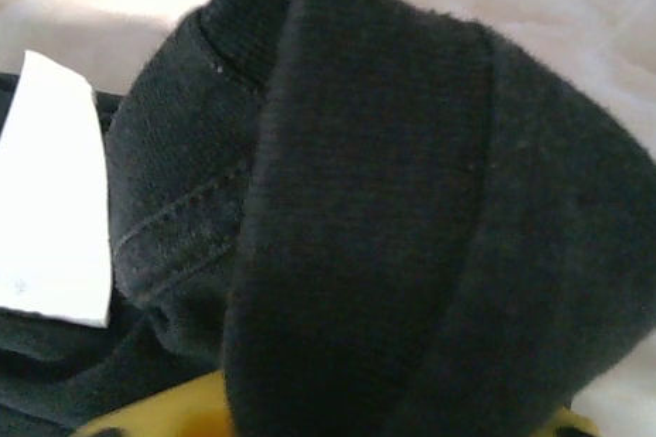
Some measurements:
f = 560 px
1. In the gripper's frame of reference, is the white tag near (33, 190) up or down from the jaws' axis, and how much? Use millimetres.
Estimate: 26 millimeters up.
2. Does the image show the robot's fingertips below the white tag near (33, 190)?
Yes.
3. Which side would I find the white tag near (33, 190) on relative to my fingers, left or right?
Left, I think.
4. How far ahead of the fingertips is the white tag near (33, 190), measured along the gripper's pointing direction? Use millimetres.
The white tag near (33, 190): 16 millimeters.
